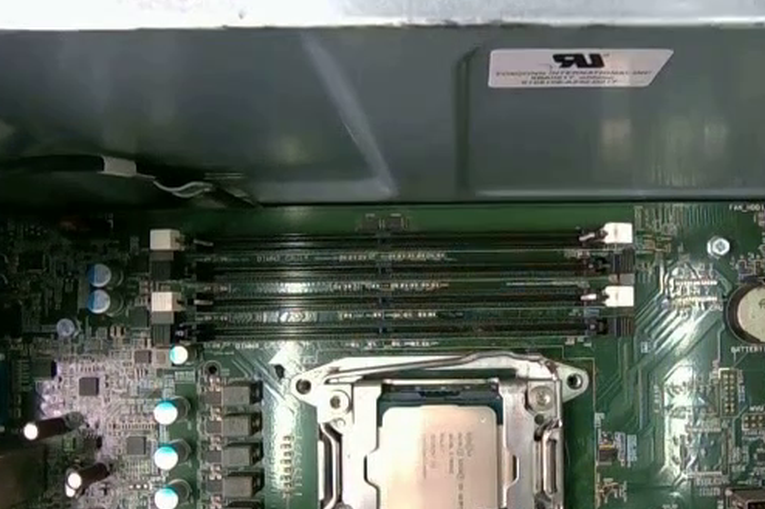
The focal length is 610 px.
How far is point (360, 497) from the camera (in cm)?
20.5
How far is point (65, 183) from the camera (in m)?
0.18
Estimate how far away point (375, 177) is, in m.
0.19
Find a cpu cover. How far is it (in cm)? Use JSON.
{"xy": [339, 463], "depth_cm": 20.7}
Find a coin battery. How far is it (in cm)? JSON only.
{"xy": [758, 313], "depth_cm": 21.1}
